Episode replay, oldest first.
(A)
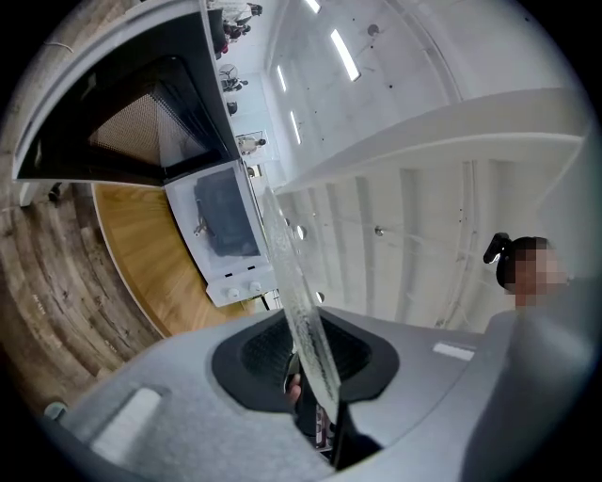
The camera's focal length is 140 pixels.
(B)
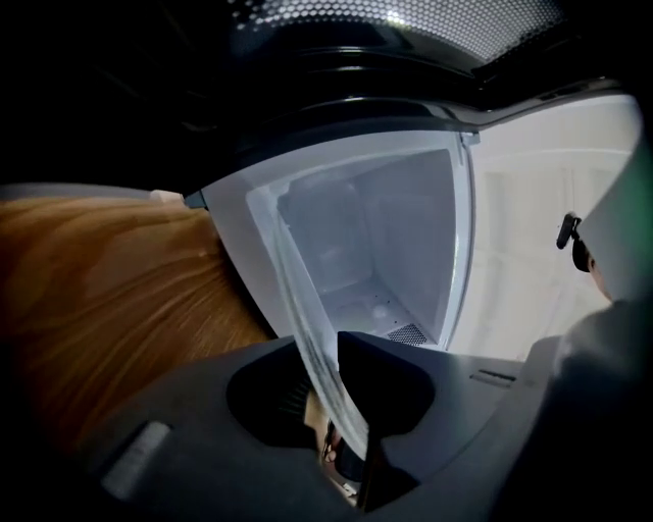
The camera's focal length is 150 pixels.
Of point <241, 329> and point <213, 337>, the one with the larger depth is point <241, 329>.
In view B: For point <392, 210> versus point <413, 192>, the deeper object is point <392, 210>.
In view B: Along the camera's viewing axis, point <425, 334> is 0.22 m out.
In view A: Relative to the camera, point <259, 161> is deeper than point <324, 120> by 1.44 m.
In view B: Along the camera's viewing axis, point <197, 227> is 0.09 m out.
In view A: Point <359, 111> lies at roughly 2.08 m from the camera.
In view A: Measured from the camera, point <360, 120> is 2.16 m away.
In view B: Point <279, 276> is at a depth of 0.12 m.
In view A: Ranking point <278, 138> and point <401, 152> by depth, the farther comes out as point <278, 138>.
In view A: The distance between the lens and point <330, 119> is 2.77 m.
